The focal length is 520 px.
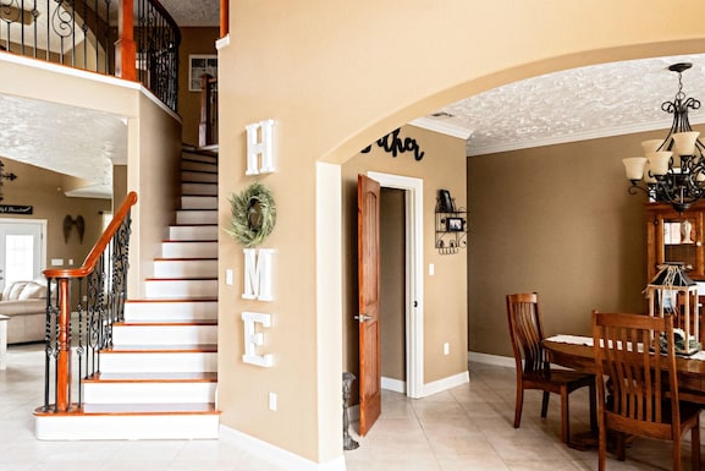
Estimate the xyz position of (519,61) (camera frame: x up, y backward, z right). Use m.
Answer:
(0.76, -2.29, 0.73)

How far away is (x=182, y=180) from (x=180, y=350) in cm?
265

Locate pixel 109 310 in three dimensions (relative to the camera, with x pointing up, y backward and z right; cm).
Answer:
(-67, -465, -219)

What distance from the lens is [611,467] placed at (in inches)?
137

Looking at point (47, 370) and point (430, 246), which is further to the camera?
point (430, 246)

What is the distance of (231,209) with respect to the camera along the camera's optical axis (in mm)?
3792

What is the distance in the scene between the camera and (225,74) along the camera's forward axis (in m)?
3.94

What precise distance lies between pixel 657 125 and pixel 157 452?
5.64m

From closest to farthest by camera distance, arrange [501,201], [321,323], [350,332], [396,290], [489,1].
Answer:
[489,1], [321,323], [350,332], [396,290], [501,201]

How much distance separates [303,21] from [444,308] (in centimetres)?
344

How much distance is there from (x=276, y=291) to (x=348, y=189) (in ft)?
5.19

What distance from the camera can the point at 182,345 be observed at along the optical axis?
4570 millimetres

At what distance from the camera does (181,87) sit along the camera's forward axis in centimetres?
804

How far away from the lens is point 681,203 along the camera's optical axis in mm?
3732

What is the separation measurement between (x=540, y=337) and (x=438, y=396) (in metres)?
1.27

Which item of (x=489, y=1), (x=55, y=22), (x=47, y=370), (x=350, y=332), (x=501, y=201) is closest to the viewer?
(x=489, y=1)

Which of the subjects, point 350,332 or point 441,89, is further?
point 350,332

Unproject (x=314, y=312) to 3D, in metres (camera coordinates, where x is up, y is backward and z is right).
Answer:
(-0.48, -3.23, -0.24)

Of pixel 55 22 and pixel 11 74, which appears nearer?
pixel 11 74

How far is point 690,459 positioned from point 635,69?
2.83 meters

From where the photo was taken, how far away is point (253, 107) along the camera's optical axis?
370cm

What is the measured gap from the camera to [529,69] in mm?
2338

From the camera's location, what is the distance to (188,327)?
4561 mm
